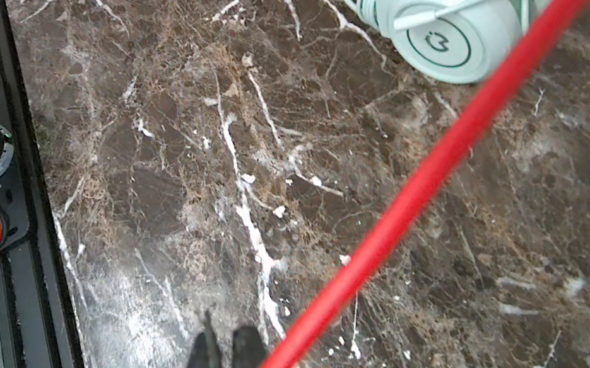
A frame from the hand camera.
Distance (point column 501, row 282, point column 169, row 311) (millimetres) ... 244
point column 219, row 79 z distance from camera (millimetres) ... 410
depth at point column 461, row 72 (millimetres) ... 357
point column 219, row 79 → point column 262, row 96 length (millimetres) ... 49
point column 501, row 282 depth (from camera) (millimetres) ... 338
point column 169, row 311 distance from lens (millimetres) ... 347
distance from camera to point column 568, row 229 (millimetres) ... 346
